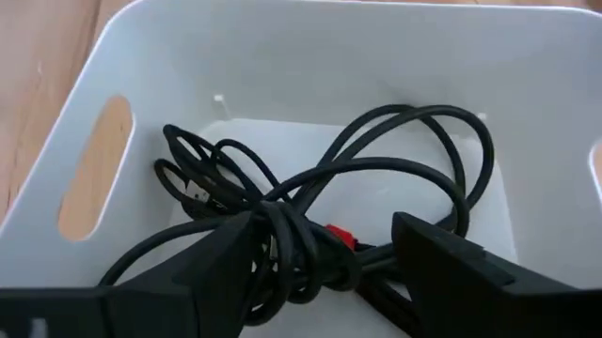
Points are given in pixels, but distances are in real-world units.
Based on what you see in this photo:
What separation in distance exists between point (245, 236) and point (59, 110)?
18.6cm

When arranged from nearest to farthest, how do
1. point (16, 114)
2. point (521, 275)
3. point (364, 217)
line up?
point (521, 275)
point (364, 217)
point (16, 114)

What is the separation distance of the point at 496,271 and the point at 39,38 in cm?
30.7

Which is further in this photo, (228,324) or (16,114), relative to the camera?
(16,114)

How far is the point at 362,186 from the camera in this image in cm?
17.5

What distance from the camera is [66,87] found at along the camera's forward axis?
20.6 cm

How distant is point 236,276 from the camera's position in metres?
0.083

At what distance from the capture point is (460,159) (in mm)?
178

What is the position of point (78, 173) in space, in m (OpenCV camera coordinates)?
(-0.129, 0.001, 0.180)

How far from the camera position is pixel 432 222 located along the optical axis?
0.165m

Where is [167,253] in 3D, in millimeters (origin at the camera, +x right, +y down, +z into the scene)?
(-69, 44, 164)

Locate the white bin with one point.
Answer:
(282, 56)

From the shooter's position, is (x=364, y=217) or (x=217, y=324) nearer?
(x=217, y=324)

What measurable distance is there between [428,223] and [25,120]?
242 mm

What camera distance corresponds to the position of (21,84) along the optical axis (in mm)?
208

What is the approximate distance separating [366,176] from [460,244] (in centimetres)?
9.9

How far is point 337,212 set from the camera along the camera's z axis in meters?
0.170

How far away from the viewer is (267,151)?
18.2 cm
